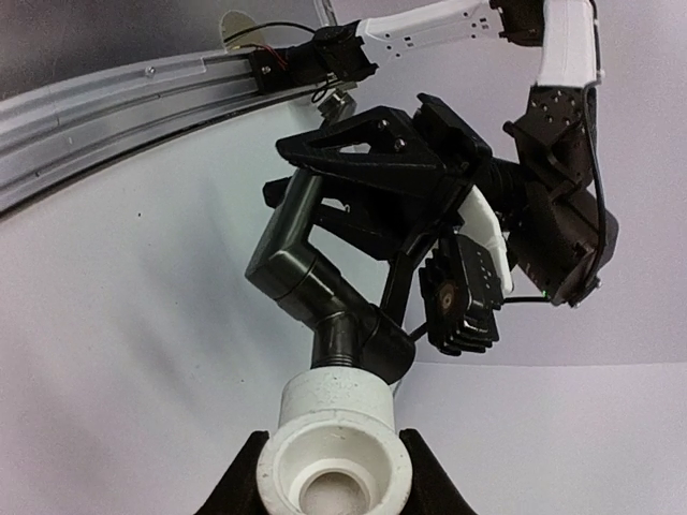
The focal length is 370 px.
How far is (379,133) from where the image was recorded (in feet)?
0.644

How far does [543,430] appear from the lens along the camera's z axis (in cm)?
68.5

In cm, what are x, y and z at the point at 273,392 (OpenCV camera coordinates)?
(-9.1, 19.5, 51.1)

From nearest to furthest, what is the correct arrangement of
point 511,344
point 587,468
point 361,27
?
1. point 361,27
2. point 587,468
3. point 511,344

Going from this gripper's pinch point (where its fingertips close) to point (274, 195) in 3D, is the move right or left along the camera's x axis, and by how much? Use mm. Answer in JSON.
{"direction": "left", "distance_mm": 34}

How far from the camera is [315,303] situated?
14.3cm

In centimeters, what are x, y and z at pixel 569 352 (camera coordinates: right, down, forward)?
(59.7, 24.0, 79.6)

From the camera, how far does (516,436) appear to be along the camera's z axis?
2.300 ft

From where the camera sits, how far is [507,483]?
1.993ft

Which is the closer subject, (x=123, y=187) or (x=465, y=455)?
(x=123, y=187)

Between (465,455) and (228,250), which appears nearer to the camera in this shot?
(228,250)

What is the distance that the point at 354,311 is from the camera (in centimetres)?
14.9

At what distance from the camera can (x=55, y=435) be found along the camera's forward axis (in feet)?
0.803

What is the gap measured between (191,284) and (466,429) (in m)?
0.704

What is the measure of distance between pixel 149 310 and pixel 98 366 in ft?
0.272

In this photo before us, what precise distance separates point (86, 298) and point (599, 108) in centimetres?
81.1

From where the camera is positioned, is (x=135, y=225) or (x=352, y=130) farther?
(x=135, y=225)

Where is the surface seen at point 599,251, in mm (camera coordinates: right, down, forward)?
(170, -4, 197)

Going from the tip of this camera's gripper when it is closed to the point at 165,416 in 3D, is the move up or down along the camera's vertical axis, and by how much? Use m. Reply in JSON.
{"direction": "down", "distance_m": 0.124}

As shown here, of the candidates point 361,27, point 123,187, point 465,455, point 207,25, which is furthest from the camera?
point 465,455

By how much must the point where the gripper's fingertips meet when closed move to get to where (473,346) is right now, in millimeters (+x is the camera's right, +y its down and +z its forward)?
(58, -13, 57)

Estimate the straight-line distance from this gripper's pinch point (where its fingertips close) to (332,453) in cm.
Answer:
1.0

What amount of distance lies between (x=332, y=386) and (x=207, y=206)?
0.375m

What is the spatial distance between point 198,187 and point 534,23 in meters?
0.460

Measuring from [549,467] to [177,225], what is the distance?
0.811 m

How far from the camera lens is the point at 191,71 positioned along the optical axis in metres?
0.390

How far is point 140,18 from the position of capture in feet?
1.053
